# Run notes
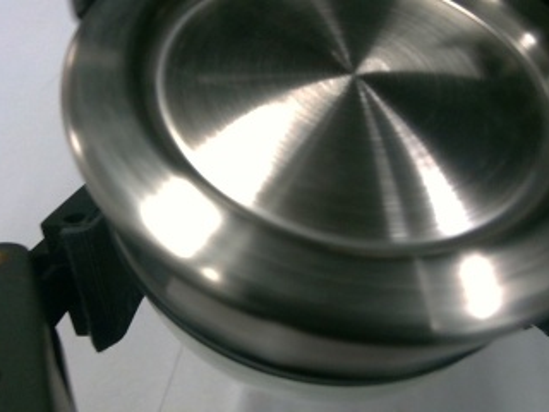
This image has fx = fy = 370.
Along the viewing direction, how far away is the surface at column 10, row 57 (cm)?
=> 30
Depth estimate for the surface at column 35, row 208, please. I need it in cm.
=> 23
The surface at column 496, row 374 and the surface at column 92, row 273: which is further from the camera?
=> surface at column 496, row 374
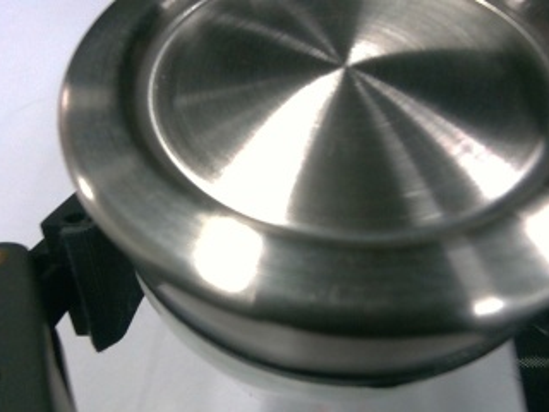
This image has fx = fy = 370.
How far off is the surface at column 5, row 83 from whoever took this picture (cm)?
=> 33
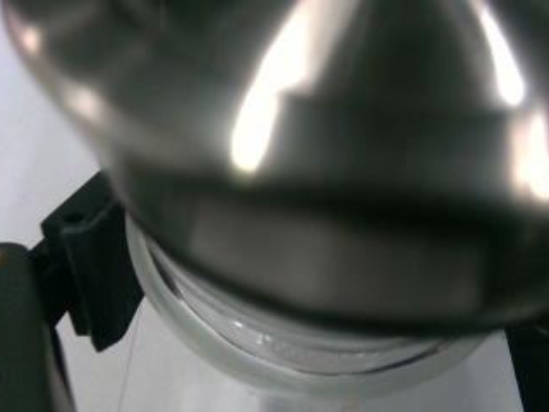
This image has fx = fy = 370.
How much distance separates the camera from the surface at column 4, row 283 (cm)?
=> 6
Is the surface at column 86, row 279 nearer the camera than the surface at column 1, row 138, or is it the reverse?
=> surface at column 86, row 279
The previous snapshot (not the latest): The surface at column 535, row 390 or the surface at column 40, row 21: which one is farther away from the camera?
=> surface at column 40, row 21
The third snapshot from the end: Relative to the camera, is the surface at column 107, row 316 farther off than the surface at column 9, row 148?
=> No
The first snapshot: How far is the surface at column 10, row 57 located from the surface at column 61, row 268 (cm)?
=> 31
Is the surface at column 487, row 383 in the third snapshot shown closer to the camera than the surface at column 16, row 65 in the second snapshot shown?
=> Yes
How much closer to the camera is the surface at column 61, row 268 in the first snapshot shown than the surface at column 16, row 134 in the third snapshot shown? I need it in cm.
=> 19
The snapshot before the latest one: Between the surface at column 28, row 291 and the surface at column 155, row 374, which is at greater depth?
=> surface at column 155, row 374
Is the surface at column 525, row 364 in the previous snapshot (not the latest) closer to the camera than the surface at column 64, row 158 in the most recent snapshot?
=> Yes
